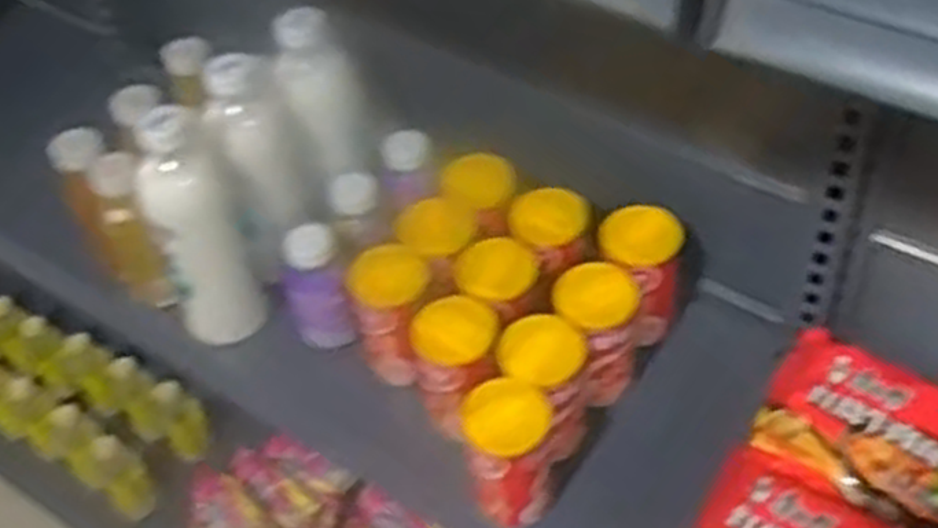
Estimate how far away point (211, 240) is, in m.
0.921
